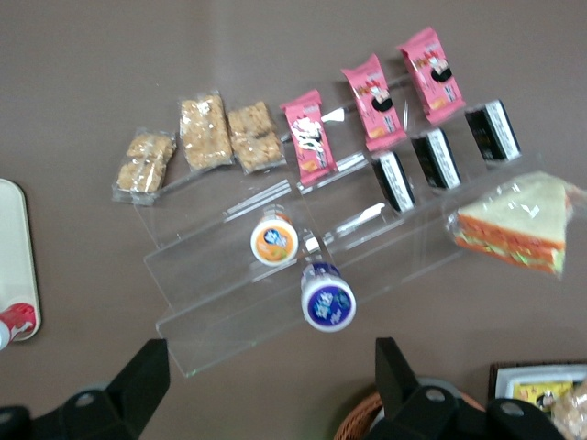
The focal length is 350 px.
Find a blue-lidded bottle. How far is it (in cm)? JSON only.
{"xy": [326, 298], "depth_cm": 35.8}
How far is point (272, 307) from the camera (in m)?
0.596
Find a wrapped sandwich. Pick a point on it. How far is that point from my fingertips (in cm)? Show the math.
Where the fingertips would meet: at (275, 341), depth ≈ 15.5 cm
Wrapped sandwich: at (515, 225), depth ≈ 36.2 cm
Ahead = object depth - fingertip depth = 36.2 - 15.5 = 20.7 cm
Right of the fingertips ≈ 23.4 cm
Down from the fingertips ≈ -4.8 cm
Distance = sqrt(ahead^2 + right^2 + down^2) = sqrt(20.7^2 + 23.4^2 + (-4.8)^2) = 31.6 cm
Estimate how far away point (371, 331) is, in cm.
61.0
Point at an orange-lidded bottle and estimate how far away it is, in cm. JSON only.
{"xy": [272, 242], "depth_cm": 40.9}
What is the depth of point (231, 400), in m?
0.616
